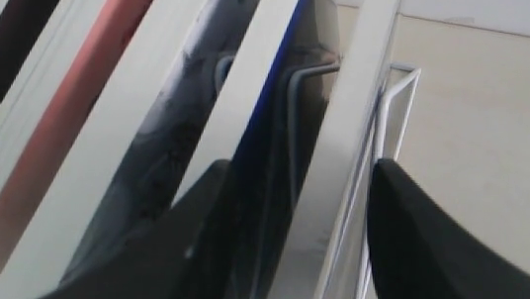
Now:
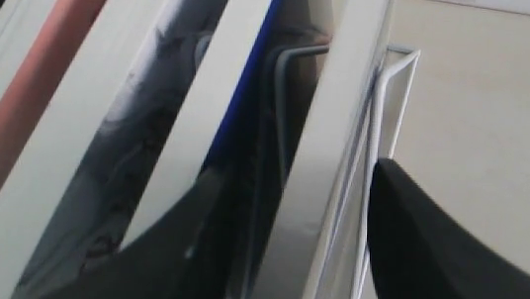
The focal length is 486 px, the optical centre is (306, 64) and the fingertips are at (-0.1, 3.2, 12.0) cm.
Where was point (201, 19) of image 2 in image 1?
[221, 41]
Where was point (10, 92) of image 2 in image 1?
[52, 106]
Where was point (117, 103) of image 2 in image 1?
[148, 118]
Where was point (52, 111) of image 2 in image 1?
[93, 120]
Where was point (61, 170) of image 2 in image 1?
[100, 177]
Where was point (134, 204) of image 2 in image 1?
[159, 211]
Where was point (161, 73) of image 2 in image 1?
[186, 91]
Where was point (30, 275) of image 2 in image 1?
[69, 273]
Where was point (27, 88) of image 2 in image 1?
[67, 103]
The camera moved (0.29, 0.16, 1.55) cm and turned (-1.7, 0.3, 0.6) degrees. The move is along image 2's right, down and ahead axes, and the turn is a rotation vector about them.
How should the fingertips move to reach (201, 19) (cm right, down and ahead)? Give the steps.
Match in image 1: (221, 41)
Lens distortion: small
Without the rotation = (221, 41) rotated by (1.7, -0.3, -0.6) degrees = (218, 27)
Disparity in x = 218 - 201 = 17 px
Pixels from centre = 218 - 306 = -88 px
Depth = (focal length * move right - pixels from centre * move ahead) / disparity = (486 * 0.29 - (-88) * 1.55) / 17 = (140.94 - (-136.4)) / 17 = 277.34 / 17 = 16.3 cm
Right of the camera = (x - centre x) * depth / focal length = (201 - 306) * 16.3 / 486 = -3.5 cm
Down from the camera = (y - centre y) * depth / focal length = (19 - 64) * 16.3 / 486 = -1.5 cm
From the fingertips = (right, down, depth) - fingertips = (-3.5, -1.5, 16.3) - (-0.1, 3.2, 12.0) = (-3.4, -4.7, 4.3) cm
Between the fingers? no
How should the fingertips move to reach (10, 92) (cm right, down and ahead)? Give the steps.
Match in image 1: (52, 106)
Lens distortion: small
Without the rotation = (52, 106) rotated by (1.7, -0.3, -0.6) degrees = (50, 94)
Disparity in x = 50 - 10 = 40 px
Pixels from centre = 50 - 306 = -256 px
Depth = (focal length * move right - pixels from centre * move ahead) / disparity = (486 * 0.29 - (-256) * 1.55) / 40 = (140.94 - (-396.8)) / 40 = 537.74 / 40 = 13.4 cm
Right of the camera = (x - centre x) * depth / focal length = (10 - 306) * 13.4 / 486 = -8.2 cm
Down from the camera = (y - centre y) * depth / focal length = (92 - 64) * 13.4 / 486 = 0.8 cm
From the fingertips = (right, down, depth) - fingertips = (-8.2, 0.8, 13.4) - (-0.1, 3.2, 12.0) = (-8.1, -2.4, 1.4) cm
Between the fingers? no
